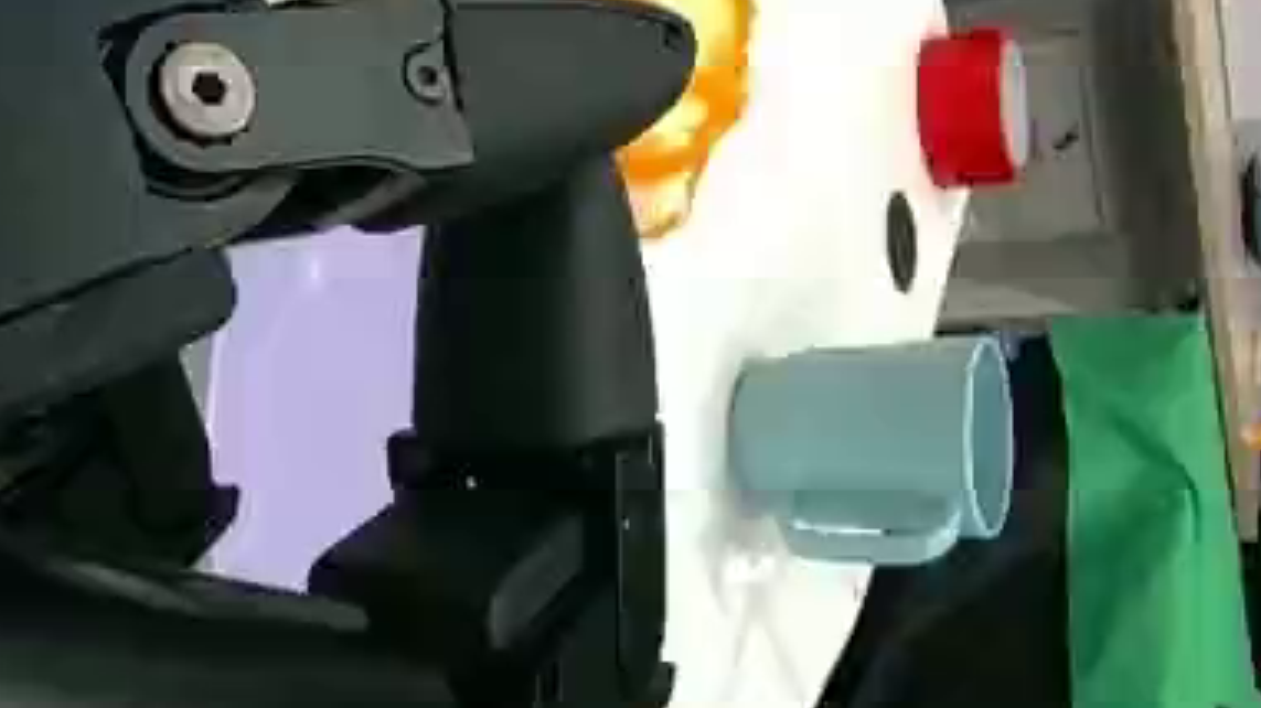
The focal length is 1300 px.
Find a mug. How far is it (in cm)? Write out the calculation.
Location: (868, 444)
Endpoints: (728, 468), (1015, 444)
Size in the image = sqrt((1015 - 728)**2 + (468 - 444)**2) = 288 px
Physical size ~ 11.1 cm
Depth = focal length * physical size / size in the image = 1300 * 11.1 / 288 = 50.1 cm
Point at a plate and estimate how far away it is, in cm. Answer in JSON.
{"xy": [309, 368], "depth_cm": 30.7}
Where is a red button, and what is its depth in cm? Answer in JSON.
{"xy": [968, 100], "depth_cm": 76.0}
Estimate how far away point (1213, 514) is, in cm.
112.1
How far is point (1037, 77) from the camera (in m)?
2.104
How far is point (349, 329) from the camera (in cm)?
31.9
